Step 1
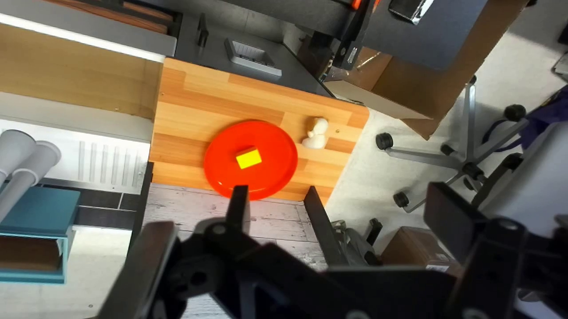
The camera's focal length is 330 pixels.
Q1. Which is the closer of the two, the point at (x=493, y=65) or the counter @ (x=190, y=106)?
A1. The counter @ (x=190, y=106)

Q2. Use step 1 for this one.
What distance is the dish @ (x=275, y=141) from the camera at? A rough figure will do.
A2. Approximately 63 centimetres

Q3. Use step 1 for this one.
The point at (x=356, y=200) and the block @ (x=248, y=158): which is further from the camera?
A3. The point at (x=356, y=200)

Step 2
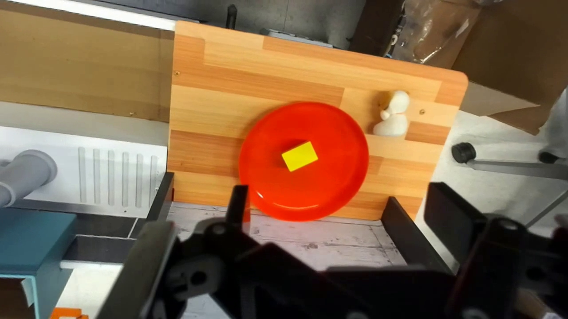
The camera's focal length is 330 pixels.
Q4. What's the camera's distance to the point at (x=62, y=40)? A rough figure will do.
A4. Approximately 46 centimetres

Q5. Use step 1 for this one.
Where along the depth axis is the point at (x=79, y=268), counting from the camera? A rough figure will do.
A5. Approximately 66 centimetres

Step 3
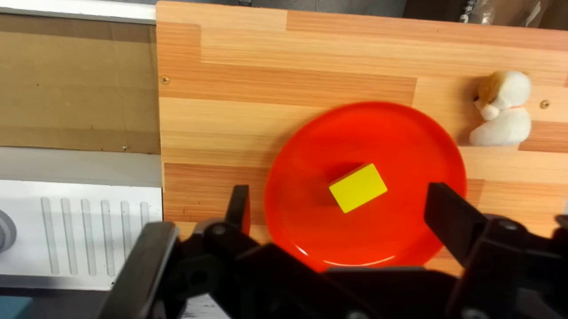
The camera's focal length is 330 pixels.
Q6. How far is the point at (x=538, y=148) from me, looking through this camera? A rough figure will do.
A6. Approximately 31 centimetres

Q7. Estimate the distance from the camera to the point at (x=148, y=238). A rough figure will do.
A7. Approximately 10 centimetres

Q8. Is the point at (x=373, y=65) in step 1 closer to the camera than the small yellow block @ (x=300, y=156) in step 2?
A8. No

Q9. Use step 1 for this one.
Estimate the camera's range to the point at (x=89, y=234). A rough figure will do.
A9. Approximately 59 centimetres

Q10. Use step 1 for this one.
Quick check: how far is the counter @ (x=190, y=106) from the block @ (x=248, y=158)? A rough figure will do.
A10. Approximately 14 centimetres

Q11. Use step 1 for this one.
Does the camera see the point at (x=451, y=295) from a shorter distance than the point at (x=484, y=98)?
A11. Yes

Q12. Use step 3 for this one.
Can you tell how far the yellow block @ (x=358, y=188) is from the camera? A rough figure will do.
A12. Approximately 30 centimetres

